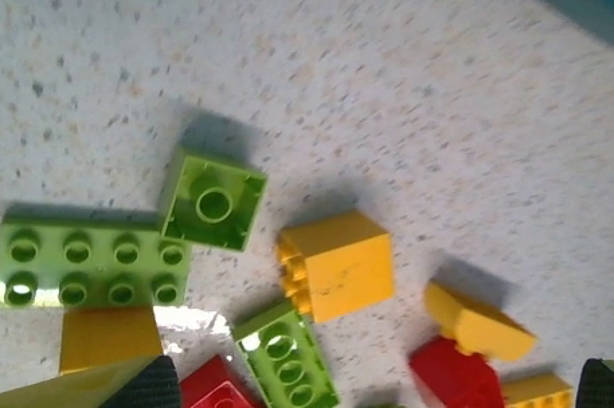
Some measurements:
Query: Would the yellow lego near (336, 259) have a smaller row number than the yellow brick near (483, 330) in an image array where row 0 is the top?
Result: Yes
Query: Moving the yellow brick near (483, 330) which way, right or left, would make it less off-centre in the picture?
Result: Left
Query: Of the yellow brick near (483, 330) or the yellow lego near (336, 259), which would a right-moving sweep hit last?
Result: The yellow brick
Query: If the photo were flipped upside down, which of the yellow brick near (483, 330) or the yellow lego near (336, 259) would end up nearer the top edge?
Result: The yellow brick
